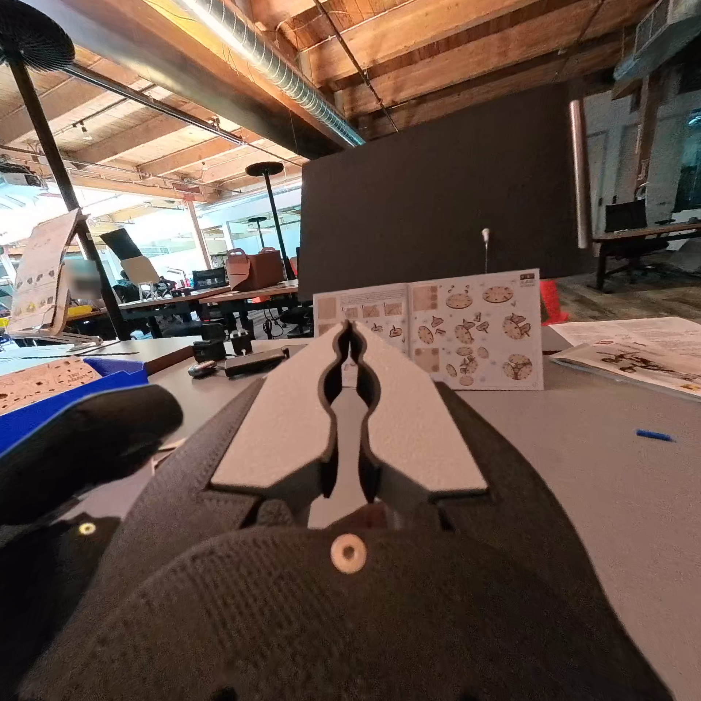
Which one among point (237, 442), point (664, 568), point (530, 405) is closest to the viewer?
point (237, 442)

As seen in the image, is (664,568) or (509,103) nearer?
(664,568)

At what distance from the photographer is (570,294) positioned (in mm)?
3760

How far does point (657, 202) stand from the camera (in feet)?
16.30

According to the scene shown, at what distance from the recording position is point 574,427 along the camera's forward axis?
32.3cm

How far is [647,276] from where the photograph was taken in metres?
4.07

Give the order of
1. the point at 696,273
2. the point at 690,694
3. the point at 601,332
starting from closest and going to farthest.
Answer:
the point at 690,694 → the point at 601,332 → the point at 696,273

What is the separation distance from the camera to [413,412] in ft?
0.27

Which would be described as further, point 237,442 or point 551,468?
point 551,468

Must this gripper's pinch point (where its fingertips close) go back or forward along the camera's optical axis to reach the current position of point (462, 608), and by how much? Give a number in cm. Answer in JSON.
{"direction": "back", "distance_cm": 10.9}

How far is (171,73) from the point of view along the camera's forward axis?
8.261 feet

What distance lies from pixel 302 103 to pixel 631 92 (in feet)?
18.40

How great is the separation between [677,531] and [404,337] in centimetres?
33.5

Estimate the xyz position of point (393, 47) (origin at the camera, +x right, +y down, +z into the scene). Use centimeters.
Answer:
(50.7, -358.0, 347.6)

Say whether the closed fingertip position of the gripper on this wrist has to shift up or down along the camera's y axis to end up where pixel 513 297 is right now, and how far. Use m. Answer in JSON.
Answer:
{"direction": "up", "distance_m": 0.060}

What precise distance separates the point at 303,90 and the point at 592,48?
14.101 ft

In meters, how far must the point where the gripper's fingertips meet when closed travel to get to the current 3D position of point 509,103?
0.52

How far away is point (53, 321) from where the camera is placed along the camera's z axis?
3.075 feet

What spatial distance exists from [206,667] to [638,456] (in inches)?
14.70

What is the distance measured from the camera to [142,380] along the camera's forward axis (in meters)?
0.46

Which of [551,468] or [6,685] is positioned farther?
[551,468]

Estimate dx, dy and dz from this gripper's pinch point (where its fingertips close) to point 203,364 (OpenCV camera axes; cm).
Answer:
(-33.3, 4.6, 51.6)

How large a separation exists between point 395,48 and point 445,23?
567mm

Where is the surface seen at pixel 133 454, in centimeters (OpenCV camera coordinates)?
(-8.0, 3.8, 10.9)

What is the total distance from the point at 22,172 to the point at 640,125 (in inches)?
375.95

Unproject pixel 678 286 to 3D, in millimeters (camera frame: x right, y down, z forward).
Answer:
(3706, -720, 3323)

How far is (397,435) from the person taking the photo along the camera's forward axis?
0.08m
